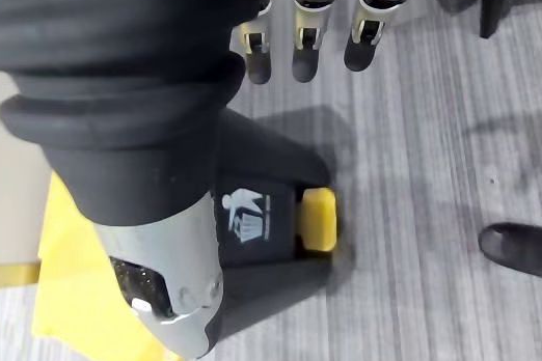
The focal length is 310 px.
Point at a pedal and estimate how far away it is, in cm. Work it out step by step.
Pixel: (319, 218)
Edges: (318, 188), (318, 251)
Size in pixels = 251 - 188 = 63 px
True size ~ 12.1 cm
Depth = focal length * true size / size in pixels = 310 * 12.1 / 63 = 59.5 cm
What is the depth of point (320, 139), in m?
0.703
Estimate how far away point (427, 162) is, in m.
0.576
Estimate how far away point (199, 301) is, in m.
0.075
